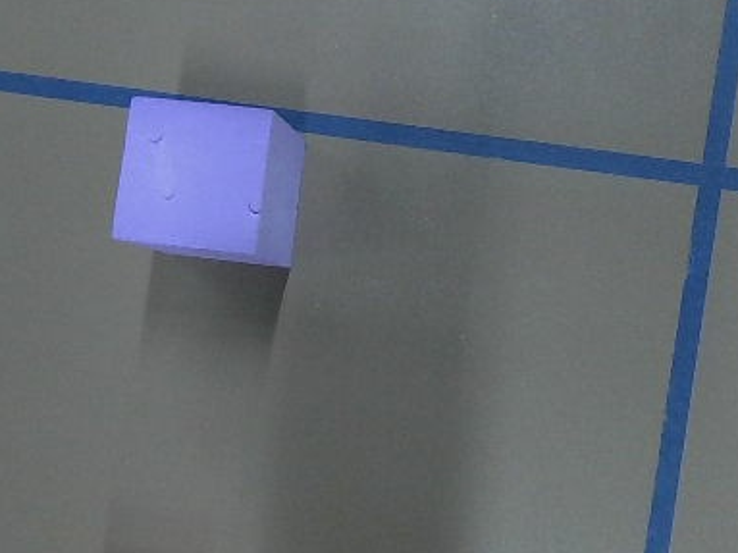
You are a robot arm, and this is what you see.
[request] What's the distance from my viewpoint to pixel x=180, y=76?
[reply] 17.0 inches
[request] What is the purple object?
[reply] It is a block shaped like a cube.
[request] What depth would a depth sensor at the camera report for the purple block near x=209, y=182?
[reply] 14.2 inches
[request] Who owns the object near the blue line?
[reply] The photo doesn't show who owns it, so I can't tell.
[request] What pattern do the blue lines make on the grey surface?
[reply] Straight lines that cross
